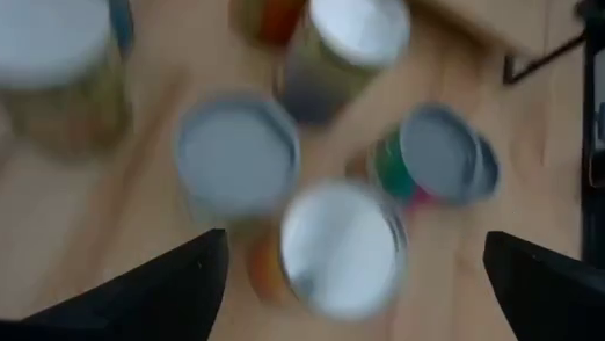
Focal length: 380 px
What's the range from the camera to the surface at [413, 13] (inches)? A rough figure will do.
15 inches
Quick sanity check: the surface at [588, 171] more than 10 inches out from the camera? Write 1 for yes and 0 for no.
1
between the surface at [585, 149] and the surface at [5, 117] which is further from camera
the surface at [585, 149]
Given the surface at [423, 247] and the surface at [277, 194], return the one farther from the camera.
the surface at [423, 247]
